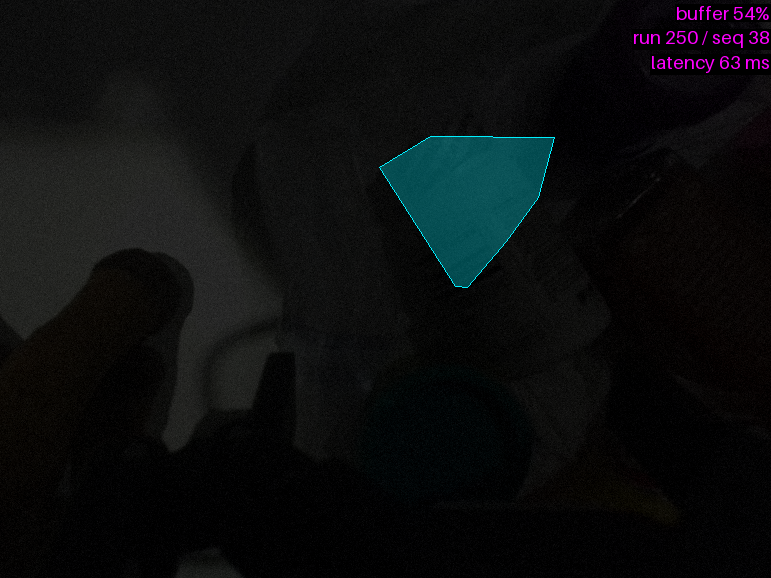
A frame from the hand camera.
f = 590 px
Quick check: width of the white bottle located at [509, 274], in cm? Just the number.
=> 4.5
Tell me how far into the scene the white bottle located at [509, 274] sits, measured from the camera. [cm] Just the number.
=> 18.1
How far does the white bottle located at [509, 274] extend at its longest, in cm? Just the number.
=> 8.2
